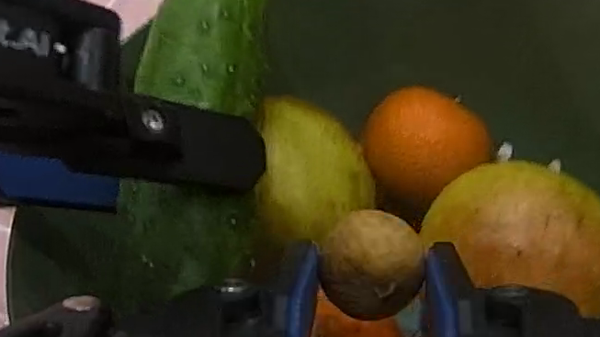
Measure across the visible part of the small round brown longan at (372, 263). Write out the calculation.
Actual span ~ 2.4 cm
Opposite edges: (372, 210), (372, 320)
Apparent span = 320 - 210 = 110 px
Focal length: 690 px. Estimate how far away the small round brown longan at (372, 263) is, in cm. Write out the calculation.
Distance from the camera = focal length * actual span / apparent span = 690 * 2.4 / 110 = 15.1 cm
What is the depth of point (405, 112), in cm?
22.7
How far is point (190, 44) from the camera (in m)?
0.180
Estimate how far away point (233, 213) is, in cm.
15.8
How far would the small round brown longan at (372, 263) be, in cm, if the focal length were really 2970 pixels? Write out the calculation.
Distance from the camera = focal length * actual span / apparent span = 2970 * 2.4 / 110 = 64.8 cm
